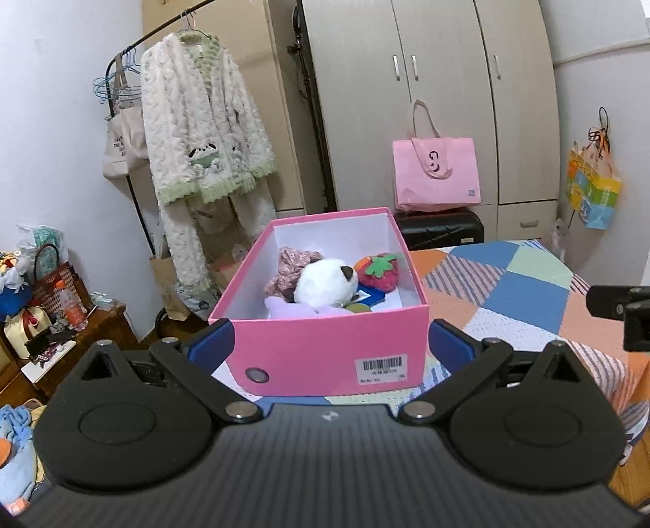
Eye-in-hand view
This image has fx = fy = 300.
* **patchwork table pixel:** x=523, y=293
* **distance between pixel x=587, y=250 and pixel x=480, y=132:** 65.8 cm
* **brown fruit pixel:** no brown fruit in this image
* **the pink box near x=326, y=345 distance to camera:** 25.9 cm
